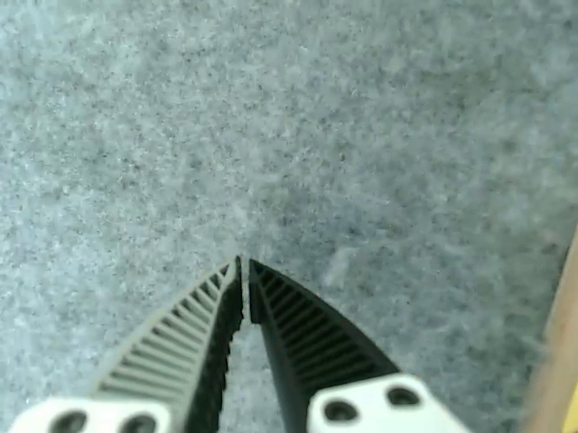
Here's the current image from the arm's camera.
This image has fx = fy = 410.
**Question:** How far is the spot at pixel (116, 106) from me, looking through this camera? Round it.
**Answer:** The depth is 15 cm.

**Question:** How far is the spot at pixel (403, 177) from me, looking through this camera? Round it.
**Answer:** The depth is 15 cm.

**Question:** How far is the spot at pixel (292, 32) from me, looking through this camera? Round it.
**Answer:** The depth is 15 cm.

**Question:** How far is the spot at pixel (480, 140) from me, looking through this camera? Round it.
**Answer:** The depth is 15 cm.

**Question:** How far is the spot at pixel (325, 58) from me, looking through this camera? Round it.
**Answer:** The depth is 15 cm.

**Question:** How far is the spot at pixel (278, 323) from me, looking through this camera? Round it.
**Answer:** The depth is 10 cm.

